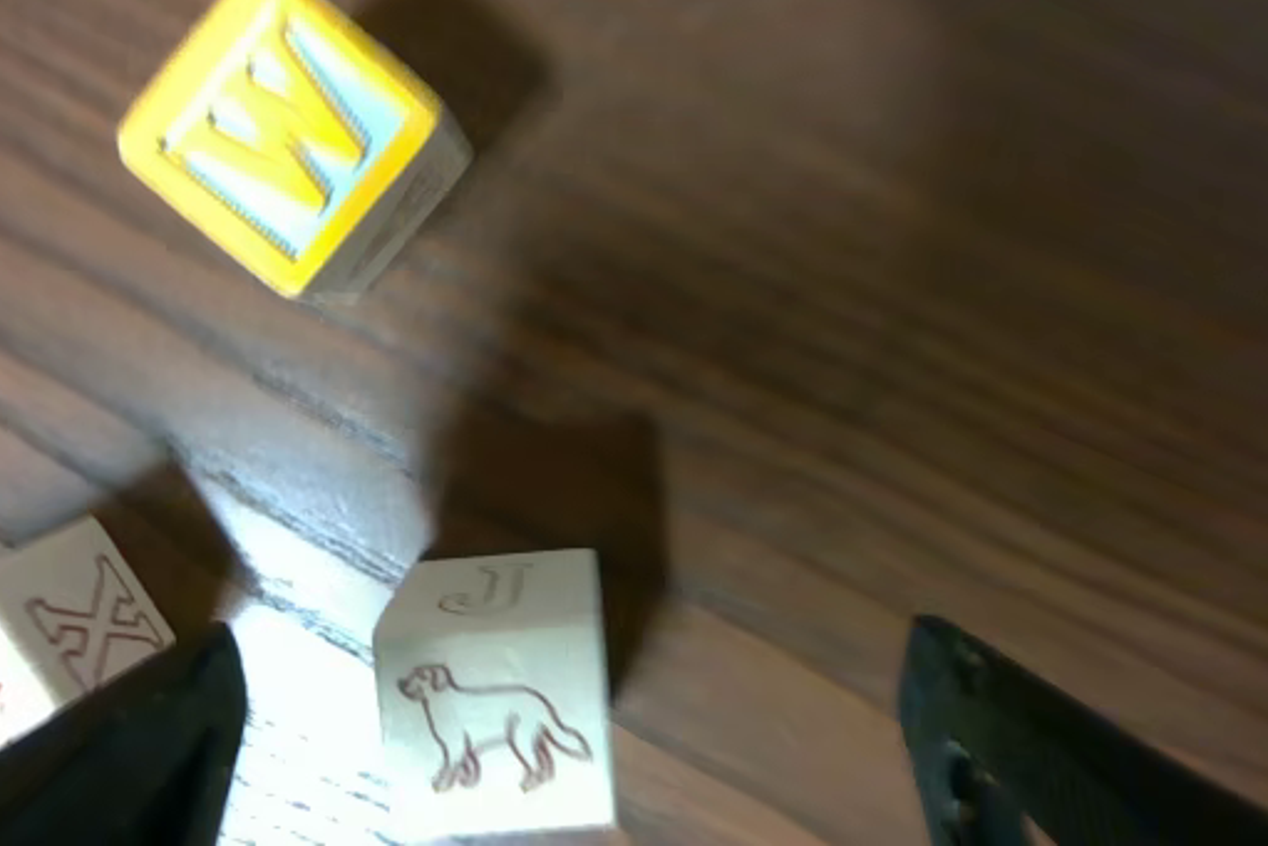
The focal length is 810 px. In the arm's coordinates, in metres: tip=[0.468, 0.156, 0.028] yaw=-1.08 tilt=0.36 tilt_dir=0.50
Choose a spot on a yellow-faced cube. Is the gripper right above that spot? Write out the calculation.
Yellow-faced cube: at (291, 137)
Going straight down, the gripper lands at: (555, 663)
Gap right in the image ≈ -0.032 m
Gap up in the image ≈ 0.066 m
Image right, in the arm's axes = (cos(yaw), sin(yaw)) = (cos(-1.08), sin(-1.08)) = (0.471, -0.882)
Image up, in the arm's axes = (-sin(yaw), cos(yaw)) = (0.882, 0.471)
Move = gap right × image right + gap up × image up = -0.032 × (0.471, -0.882) + 0.066 × (0.882, 0.471) = (0.043, 0.059) m
Target = tip + move = (0.468, 0.156) + (0.043, 0.059) = (0.511, 0.215) m
Length of the move = √(0.043² + 0.059²) = 0.073 m
Lined up (within 0.02 m)? 0.073 ≥ 0.02, so no
